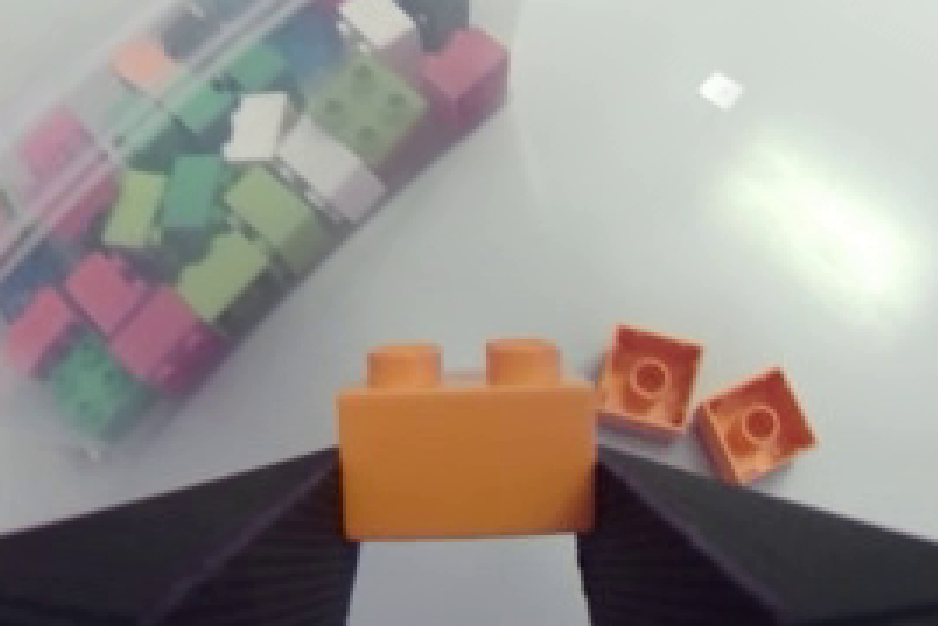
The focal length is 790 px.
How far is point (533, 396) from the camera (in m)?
0.10
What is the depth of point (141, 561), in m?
0.05
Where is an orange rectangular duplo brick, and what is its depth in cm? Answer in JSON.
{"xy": [470, 438], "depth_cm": 9.4}
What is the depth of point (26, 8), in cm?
39.2
